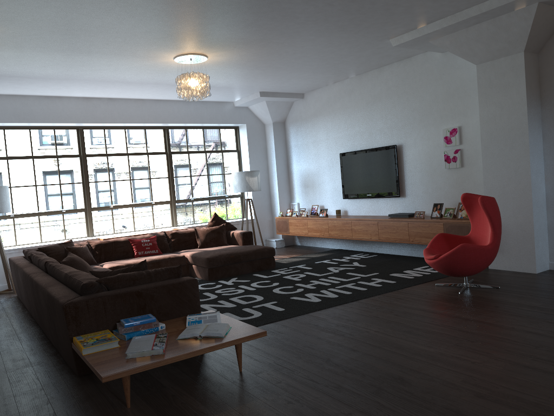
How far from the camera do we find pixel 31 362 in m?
3.88

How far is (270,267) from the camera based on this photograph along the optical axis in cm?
726

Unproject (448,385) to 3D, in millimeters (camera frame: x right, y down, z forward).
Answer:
(1011, 1049, 2831)

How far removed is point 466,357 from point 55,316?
2990 millimetres

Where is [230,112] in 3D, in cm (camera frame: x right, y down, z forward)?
(-92, -190, 957)

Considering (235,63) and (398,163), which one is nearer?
(235,63)

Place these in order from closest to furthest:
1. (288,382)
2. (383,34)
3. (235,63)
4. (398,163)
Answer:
(288,382) → (383,34) → (235,63) → (398,163)

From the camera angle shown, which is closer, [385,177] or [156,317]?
[156,317]

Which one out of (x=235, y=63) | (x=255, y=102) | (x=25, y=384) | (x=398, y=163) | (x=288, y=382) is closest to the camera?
(x=288, y=382)

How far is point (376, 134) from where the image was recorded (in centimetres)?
784

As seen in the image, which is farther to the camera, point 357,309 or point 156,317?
point 357,309

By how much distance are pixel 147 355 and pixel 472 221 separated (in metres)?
3.94

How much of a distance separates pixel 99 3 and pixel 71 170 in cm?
459

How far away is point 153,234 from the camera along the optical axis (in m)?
7.75

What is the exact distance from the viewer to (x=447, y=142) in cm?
669

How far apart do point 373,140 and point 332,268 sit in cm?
237

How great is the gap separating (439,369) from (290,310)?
76.2 inches

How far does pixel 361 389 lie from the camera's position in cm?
288

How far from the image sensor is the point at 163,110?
28.8 ft

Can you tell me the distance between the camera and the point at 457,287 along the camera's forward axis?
5211 millimetres

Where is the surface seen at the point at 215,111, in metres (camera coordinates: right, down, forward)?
(-1.21, -1.88, 9.38)

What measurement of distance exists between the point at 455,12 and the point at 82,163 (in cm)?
629

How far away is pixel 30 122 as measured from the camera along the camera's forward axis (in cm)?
758
